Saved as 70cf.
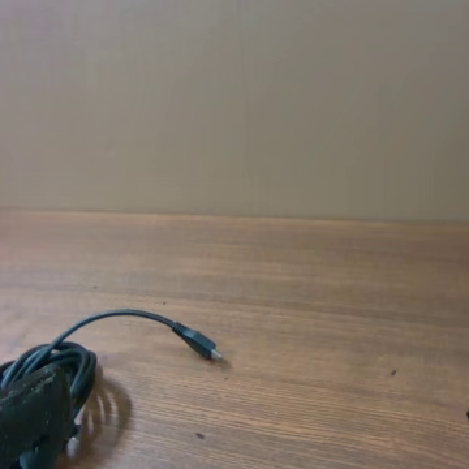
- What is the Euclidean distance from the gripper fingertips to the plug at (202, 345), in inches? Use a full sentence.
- The plug at (202, 345) is located 11.3 in from the end effector's fingertips.
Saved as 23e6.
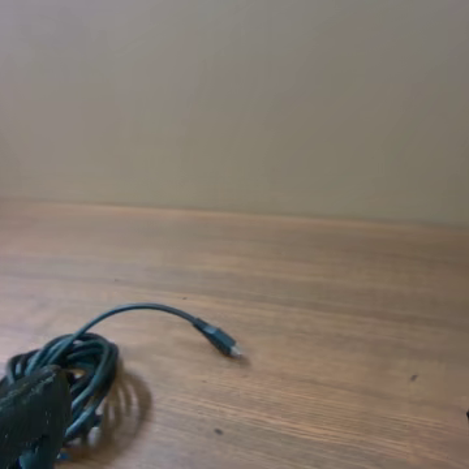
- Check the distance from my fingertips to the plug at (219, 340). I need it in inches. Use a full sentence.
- The distance separating the plug at (219, 340) from the fingertips is 11.3 in.
